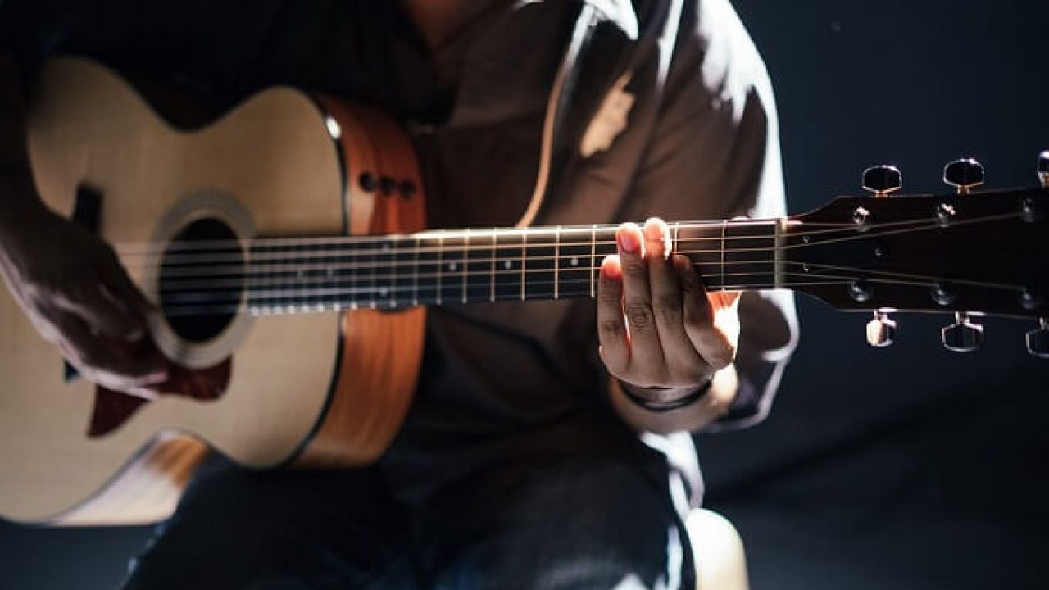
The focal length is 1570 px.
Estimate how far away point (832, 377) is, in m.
1.62
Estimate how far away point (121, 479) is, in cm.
146.3
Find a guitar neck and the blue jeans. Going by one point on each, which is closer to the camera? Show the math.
Guitar neck: at (483, 265), depth ≈ 125.9 cm
Blue jeans: at (418, 538), depth ≈ 140.2 cm
Comparison: 125.9 < 140.2
Closer: guitar neck
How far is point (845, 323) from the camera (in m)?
1.60
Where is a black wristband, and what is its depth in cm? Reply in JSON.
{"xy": [669, 403], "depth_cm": 131.9}
